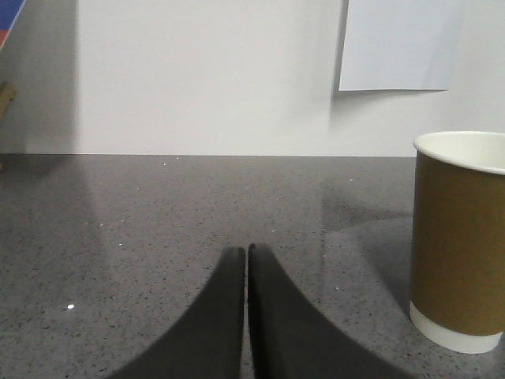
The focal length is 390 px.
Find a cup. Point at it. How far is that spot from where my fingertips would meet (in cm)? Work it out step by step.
Where the fingertips would meet: pixel (244, 271), depth ≈ 12.0 cm
Cup: pixel (458, 236), depth ≈ 23.1 cm
Forward = object depth - fingertip depth = 23.1 - 12.0 = 11.1 cm
Right of the fingertips ≈ 12.6 cm
Down from the fingertips ≈ 0.6 cm
Total distance = sqrt(forward^2 + right^2 + down^2) = sqrt(11.1^2 + 12.6^2 + 0.6^2) = 16.8 cm
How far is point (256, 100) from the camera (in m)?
0.645
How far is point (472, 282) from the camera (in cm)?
23.6
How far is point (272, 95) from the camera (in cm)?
64.2
